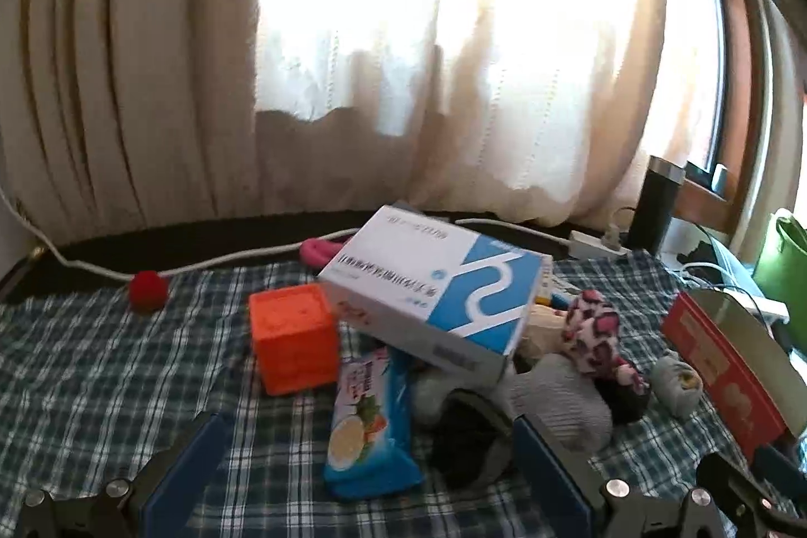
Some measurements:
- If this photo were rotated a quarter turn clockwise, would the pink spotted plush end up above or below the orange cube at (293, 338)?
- Below.
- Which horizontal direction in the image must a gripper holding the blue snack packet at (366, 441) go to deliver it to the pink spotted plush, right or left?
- Right.
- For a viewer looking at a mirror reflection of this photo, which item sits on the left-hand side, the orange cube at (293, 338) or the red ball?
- The orange cube.
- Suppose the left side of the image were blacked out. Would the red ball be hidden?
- Yes.
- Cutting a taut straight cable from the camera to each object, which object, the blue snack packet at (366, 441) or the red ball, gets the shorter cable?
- The blue snack packet.
